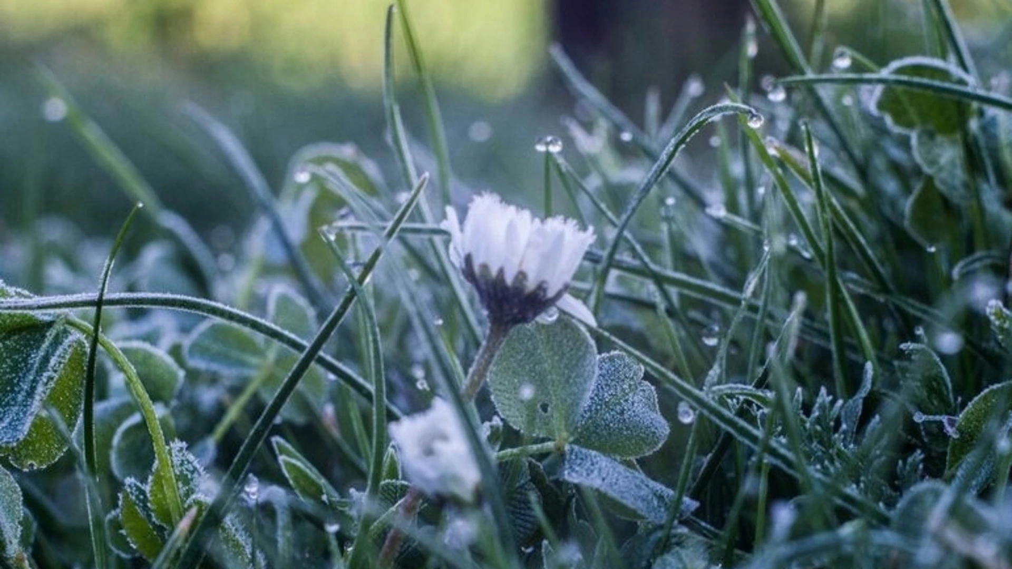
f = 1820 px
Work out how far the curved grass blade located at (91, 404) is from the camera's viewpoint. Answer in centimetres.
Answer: 19.8 centimetres
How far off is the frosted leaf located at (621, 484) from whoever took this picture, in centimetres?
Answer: 19.4 centimetres
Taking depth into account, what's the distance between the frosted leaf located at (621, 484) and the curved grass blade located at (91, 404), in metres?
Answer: 0.058 metres
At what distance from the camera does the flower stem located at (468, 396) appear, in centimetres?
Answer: 19.2 centimetres
